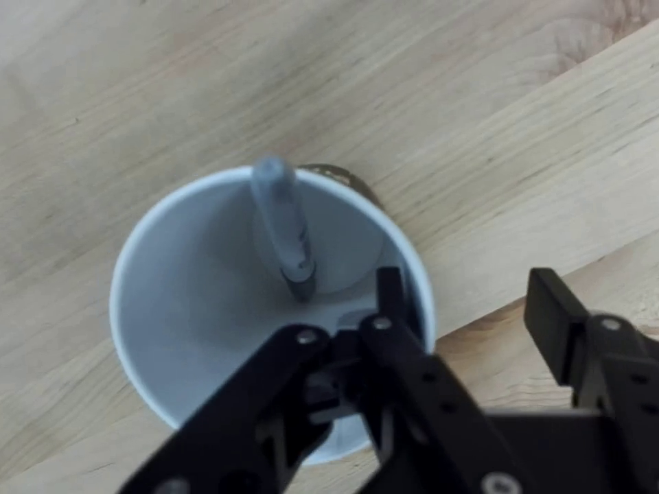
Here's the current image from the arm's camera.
[request] Estimate how far from the lens the point at [375, 140] is. (Unit: metres) Roughly is fine.
[reply] Depth: 0.23 m.
[request] how far away is the point at [79, 430] from the camera in this shot
(Unit: metres) Roughly is fine.
[reply] Maybe 0.30 m.
[request] Guess how far the point at [580, 447] is from the lens. (Unit: metres) Roughly is fine.
[reply] Looks like 0.08 m.
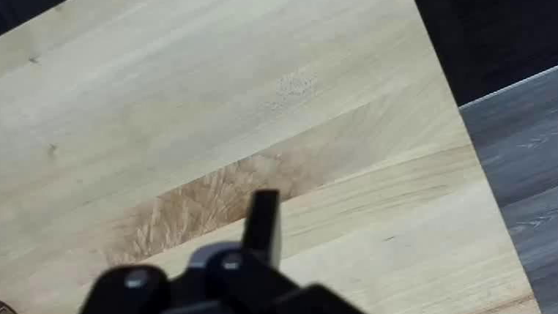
[request] Estimate how far from the lens the point at [378, 6] is. (Unit: metres) Roughly is fine.
[reply] Depth: 0.36 m.
[request] how far away is the point at [228, 143] from the camera in this shot
(Unit: metres) Roughly is fine.
[reply] Maybe 0.40 m.
[request] Guess how far the point at [365, 86] is from the lens. (Unit: metres) Roughly is fine.
[reply] Looks like 0.37 m.
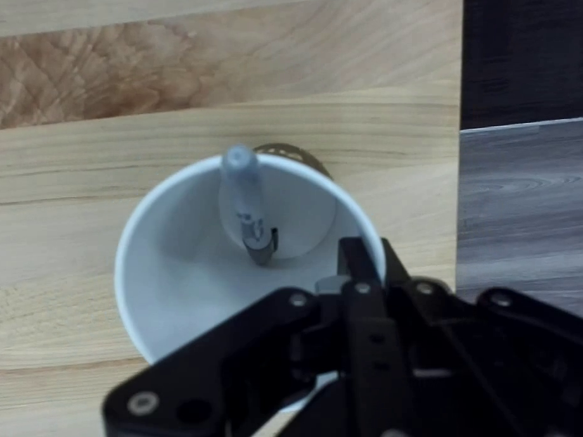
[request] Estimate how far from the lens the point at [369, 229] is. (Unit: metres) Roughly is fine.
[reply] Depth: 0.15 m.
[request] how far away is the point at [178, 158] from the camera in this shot
(Unit: metres) Roughly is fine.
[reply] Maybe 0.24 m.
[request] Guess how far the point at [192, 286] is from the lens. (Unit: metres) Roughly is fine.
[reply] Looks like 0.21 m.
